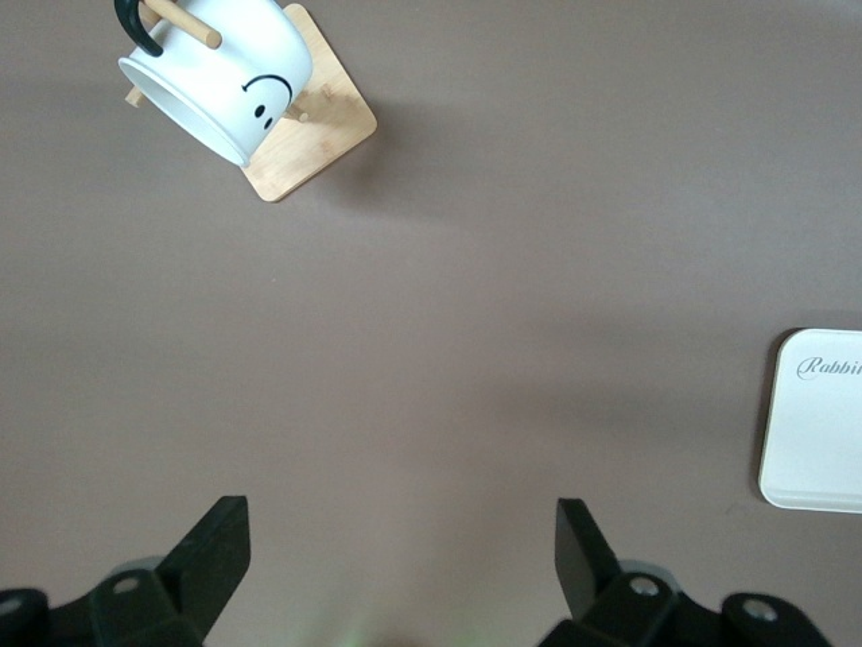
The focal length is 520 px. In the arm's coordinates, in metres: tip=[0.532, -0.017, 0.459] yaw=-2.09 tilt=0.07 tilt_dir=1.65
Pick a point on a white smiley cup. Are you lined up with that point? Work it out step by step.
White smiley cup: at (229, 93)
Where the gripper would land: (448, 332)
Error right in the image ≈ -0.123 m
Error up in the image ≈ 0.190 m
Image right, in the arm's axes = (cos(yaw), sin(yaw)) = (cos(-2.09), sin(-2.09)) = (-0.496, -0.868)
Image up, in the arm's axes = (-sin(yaw), cos(yaw)) = (0.868, -0.496)
Move = error right × image right + error up × image up = -0.123 × (-0.496, -0.868) + 0.190 × (0.868, -0.496) = (0.226, 0.013) m
Target = tip + move = (0.532, -0.017) + (0.226, 0.013) = (0.758, -0.004) m
Length of the move = √(0.226² + 0.013²) = 0.226 m
Lined up (within 0.02 m)? 0.226 ≥ 0.02, so no
